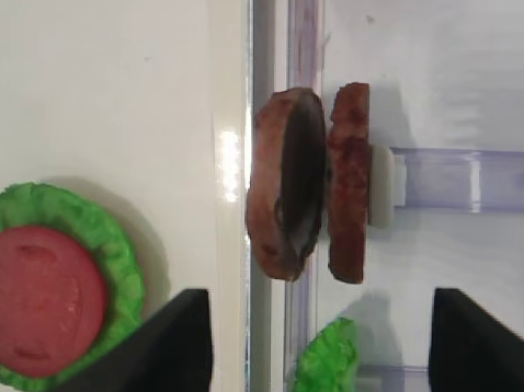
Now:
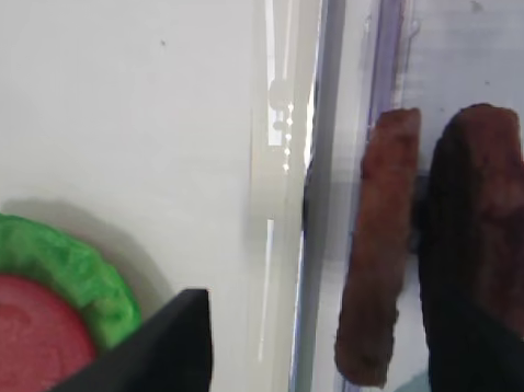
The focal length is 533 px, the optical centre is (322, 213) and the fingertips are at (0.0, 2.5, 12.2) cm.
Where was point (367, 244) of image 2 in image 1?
[257, 167]
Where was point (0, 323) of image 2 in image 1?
[36, 262]
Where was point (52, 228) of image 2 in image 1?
[71, 192]
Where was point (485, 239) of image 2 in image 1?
[331, 159]
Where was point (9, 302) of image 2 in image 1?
[41, 246]
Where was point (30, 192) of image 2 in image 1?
[55, 171]
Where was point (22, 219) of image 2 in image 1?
[50, 186]
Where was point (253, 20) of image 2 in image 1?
[209, 38]
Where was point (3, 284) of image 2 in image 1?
[37, 232]
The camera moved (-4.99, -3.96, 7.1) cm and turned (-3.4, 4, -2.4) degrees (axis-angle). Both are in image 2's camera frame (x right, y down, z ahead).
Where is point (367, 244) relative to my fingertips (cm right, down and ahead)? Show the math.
In image 1: (257, 167)
Lens distortion: small
Corrected for the turn = (257, 167) rotated by (3.4, -4, 2.4) degrees = (221, 131)
Parallax in x = 221 − 367 = -146 px
Pixels from centre = 221 − 322 = -101 px
Depth = (focal length × move right − pixels from centre × move ahead) ÷ parallax = (533 × (-4.99) − (-101) × 7.1) ÷ (-146) = (-2659.67 − (-717.1)) ÷ (-146) = -1942.57 ÷ (-146) = 13.3 cm
Right of the camera = (x − centre x) × depth ÷ focal length = (367 − 322) × 13.3 ÷ 533 = 1.1 cm
Down from the camera = (y − centre y) × depth ÷ focal length = (244 − 213) × 13.3 ÷ 533 = 0.8 cm
Offset = (right, down, depth) − fingertips = (1.1, 0.8, 13.3) − (0.0, 2.5, 12.2) = (1.1, -1.7, 1.1) cm
If I closed now, would that point be between the fingertips? no
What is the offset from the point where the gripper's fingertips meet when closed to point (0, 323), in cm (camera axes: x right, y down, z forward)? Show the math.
In image 1: (36, 262)
Lens distortion: small
Corrected for the turn = (36, 262) rotated by (3.4, -4, 2.4) degrees = (-14, 218)
Parallax in y = 218 − 323 = -105 px
Pixels from centre = 218 − 213 = 5 px
Depth = (focal length × move down − pixels from centre × move ahead) ÷ parallax = (533 × (-3.96) − 5 × 7.1) ÷ (-105) = (-2110.68 − 35.5) ÷ (-105) = -2146.18 ÷ (-105) = 20.4 cm
Right of the camera ≈ -12.1 cm
Down from the camera ≈ 4.2 cm
Offset = (right, down, depth) − fingertips = (-12.1, 4.2, 20.4) − (0.0, 2.5, 12.2) = (-12.1, 1.7, 8.2) cm
If I closed now, would that point be between the fingertips? no
